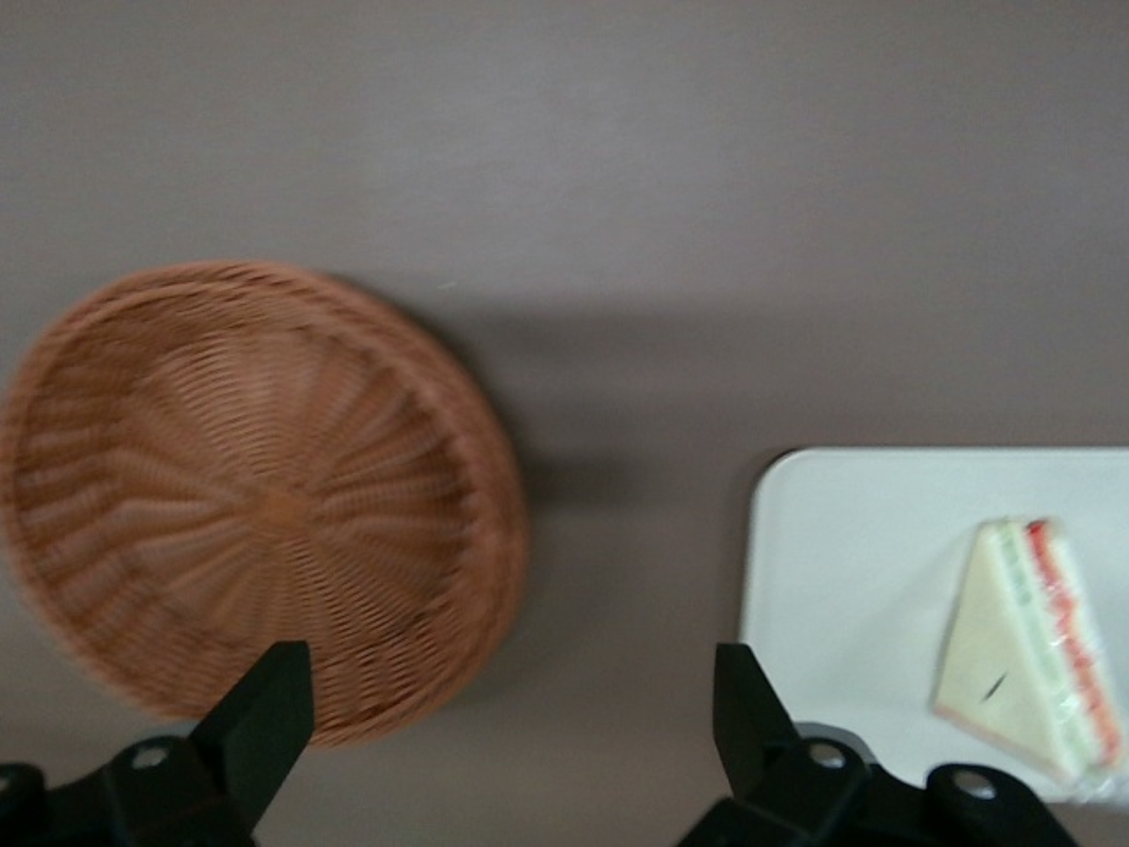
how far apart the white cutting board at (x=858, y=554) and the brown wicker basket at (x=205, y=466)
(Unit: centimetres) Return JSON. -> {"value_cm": 41.4}
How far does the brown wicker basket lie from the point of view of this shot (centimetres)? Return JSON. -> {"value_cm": 41.5}
